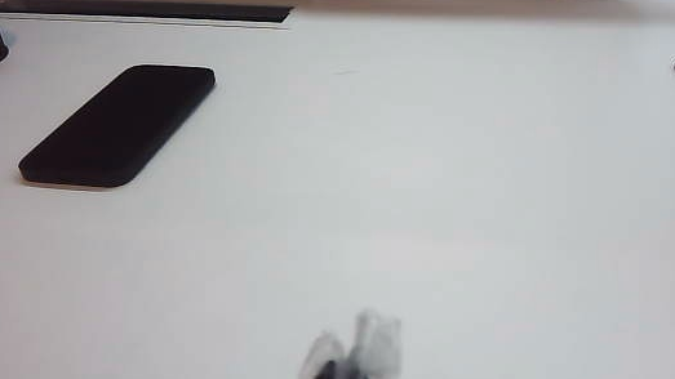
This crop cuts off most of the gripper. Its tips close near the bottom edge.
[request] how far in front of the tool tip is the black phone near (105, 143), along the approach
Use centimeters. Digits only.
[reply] 29.0
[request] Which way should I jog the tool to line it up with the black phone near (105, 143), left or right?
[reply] left
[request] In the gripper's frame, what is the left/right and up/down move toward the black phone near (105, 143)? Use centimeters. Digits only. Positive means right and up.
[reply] -20.5, -13.6
